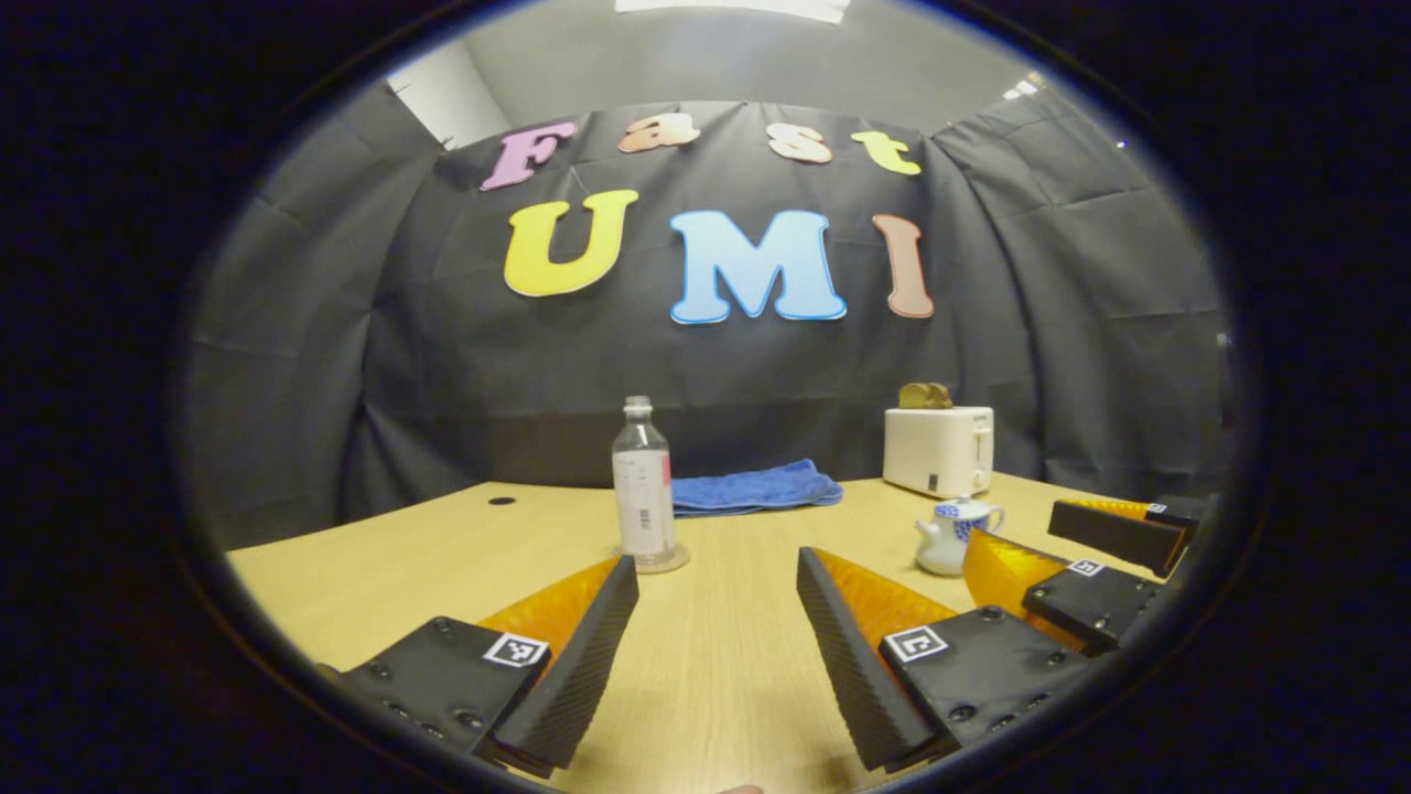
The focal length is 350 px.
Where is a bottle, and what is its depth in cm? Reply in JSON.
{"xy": [643, 485], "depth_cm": 35.8}
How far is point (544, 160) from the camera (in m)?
0.767
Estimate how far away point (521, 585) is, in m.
0.285
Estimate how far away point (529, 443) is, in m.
0.723
